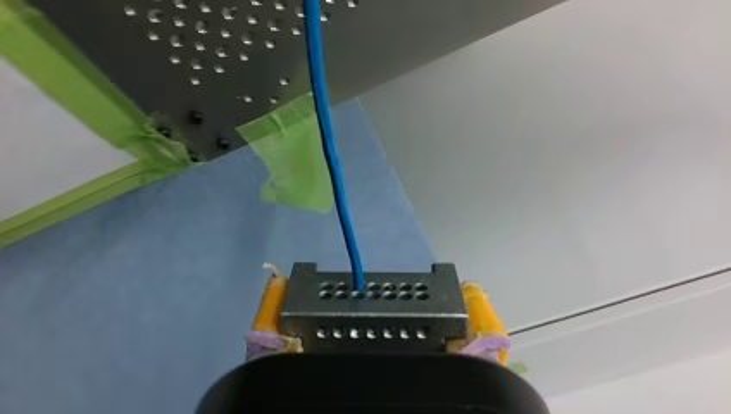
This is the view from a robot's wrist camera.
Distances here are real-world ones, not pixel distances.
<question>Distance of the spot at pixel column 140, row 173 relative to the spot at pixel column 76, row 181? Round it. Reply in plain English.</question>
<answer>Best guess: 5 cm.</answer>
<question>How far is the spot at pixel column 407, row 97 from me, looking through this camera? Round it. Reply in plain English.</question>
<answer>Somewhere near 43 cm.</answer>
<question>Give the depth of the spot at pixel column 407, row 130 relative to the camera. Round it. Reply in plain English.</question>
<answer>About 46 cm.</answer>
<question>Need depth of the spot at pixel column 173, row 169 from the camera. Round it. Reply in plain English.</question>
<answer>Its depth is about 43 cm.</answer>
